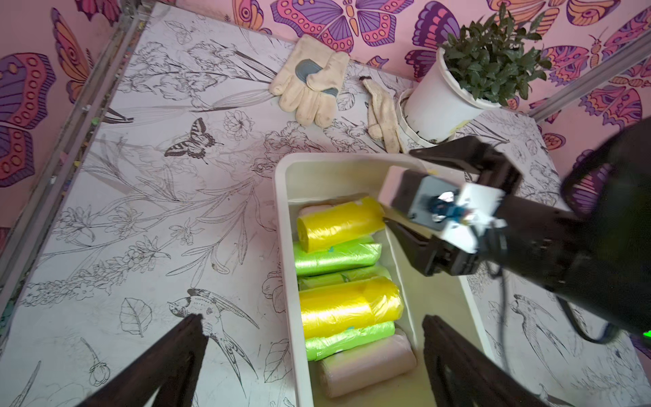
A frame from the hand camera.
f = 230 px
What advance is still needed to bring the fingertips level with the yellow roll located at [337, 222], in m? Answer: ~0.186 m
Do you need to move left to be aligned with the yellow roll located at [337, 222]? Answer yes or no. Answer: no
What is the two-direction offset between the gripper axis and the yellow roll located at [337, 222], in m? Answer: right: 0.029 m; down: 0.069 m
